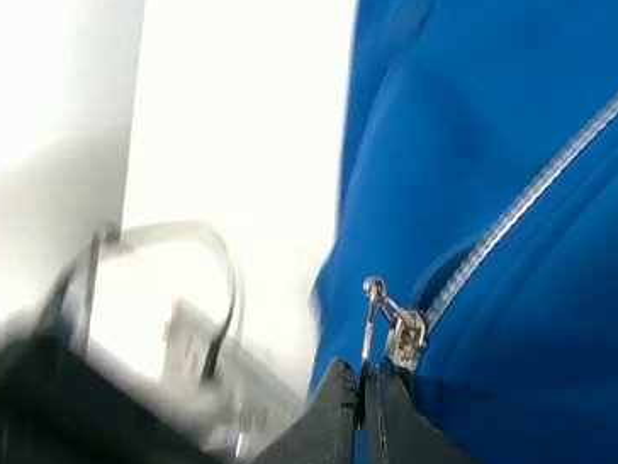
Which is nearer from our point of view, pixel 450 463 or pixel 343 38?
pixel 450 463

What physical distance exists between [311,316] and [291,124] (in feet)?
0.39

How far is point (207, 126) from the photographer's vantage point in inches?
20.11

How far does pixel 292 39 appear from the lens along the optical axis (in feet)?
1.36

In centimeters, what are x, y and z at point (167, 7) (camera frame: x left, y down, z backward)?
(11.9, -18.9, -58.8)

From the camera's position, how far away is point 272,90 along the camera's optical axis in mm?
433

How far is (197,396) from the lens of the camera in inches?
17.58

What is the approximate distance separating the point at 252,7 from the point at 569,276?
1.214ft

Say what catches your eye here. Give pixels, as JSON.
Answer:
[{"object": "closed teeth", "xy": [583, 140]}, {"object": "slider", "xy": [406, 340]}]

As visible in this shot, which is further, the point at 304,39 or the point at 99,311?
the point at 99,311

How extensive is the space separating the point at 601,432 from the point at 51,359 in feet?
0.48

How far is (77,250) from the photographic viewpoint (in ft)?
2.51

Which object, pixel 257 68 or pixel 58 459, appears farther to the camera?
pixel 257 68

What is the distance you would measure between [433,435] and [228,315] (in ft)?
1.26

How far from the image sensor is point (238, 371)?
44.3cm

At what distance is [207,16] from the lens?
1.703 feet

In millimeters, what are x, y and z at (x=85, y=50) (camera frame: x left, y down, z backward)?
(222, -181, -701)

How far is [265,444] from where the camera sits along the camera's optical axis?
1.297 feet
